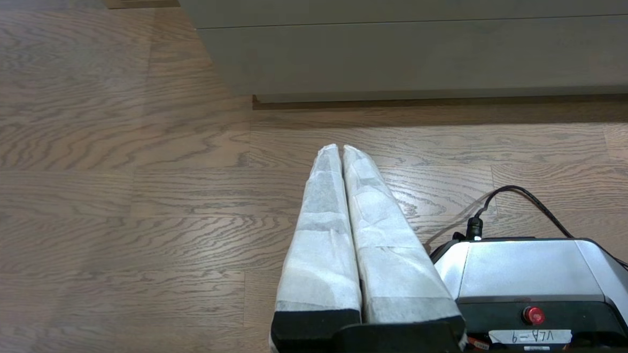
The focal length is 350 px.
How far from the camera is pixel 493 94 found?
932 millimetres

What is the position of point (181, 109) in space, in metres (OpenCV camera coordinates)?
(-0.373, -0.191, 0.979)

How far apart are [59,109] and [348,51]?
86.0 cm

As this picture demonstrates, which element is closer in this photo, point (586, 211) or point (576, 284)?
point (576, 284)

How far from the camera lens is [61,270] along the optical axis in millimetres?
875

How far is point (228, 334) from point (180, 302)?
14.1cm

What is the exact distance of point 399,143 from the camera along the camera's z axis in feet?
3.062

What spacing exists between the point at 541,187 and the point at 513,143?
0.431 ft

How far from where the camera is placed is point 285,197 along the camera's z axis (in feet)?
2.964

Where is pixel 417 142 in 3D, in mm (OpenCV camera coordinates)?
(277, -92, 933)

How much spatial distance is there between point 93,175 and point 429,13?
0.911 m

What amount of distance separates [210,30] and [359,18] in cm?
26.7

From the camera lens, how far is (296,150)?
0.934m

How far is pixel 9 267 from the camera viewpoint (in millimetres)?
883

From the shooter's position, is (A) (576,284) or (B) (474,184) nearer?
(A) (576,284)

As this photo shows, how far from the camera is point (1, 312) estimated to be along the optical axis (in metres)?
0.855

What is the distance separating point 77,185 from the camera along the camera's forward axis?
0.930m

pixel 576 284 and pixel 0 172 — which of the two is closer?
pixel 576 284

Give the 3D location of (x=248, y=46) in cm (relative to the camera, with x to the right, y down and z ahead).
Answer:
(-12.8, -25.5, 68.0)

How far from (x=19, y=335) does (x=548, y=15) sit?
52.38 inches

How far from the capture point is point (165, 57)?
1.027 meters
